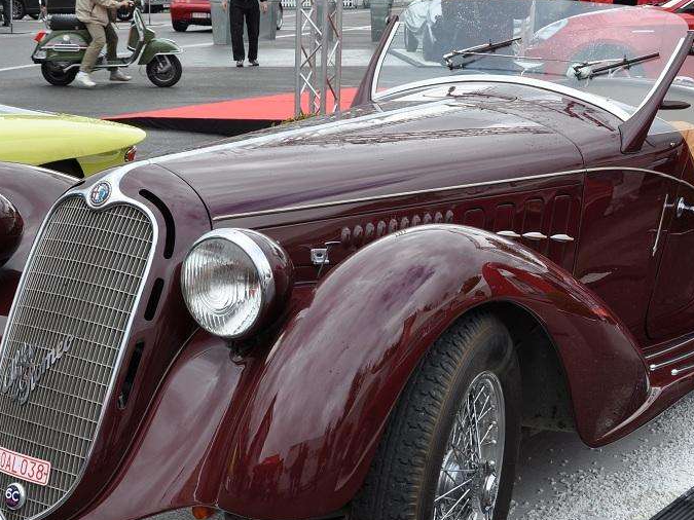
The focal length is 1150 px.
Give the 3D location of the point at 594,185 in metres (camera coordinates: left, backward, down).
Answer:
(-0.75, -3.49, -0.22)

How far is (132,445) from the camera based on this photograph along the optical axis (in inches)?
100

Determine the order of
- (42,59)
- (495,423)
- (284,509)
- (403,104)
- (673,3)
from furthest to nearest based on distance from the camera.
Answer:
(42,59)
(673,3)
(403,104)
(495,423)
(284,509)

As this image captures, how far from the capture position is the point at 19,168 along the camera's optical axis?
3481 millimetres

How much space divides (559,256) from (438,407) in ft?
3.54

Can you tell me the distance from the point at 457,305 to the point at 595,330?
0.59 meters

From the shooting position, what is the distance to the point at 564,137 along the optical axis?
3.49 metres

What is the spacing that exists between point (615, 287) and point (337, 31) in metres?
7.57

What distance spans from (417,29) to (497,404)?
1.98 metres

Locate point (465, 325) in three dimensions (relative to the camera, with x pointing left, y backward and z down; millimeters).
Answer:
(-269, -2604, 149)

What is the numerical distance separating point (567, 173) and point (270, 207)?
1039 millimetres

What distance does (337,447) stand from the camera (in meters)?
2.30

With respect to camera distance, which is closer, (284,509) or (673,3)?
(284,509)

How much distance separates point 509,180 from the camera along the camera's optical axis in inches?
128

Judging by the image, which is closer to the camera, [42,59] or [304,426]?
[304,426]

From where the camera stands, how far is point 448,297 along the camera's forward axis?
2496 mm

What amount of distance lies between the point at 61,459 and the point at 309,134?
1.24 meters

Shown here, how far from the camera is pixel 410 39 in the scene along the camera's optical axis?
14.1 feet

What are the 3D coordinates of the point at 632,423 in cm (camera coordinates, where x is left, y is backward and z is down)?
(-80, -318, 46)

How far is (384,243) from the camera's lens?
2.61 m

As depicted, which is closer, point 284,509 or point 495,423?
point 284,509

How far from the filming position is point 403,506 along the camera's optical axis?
239cm

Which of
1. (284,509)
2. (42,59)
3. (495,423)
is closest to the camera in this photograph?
(284,509)
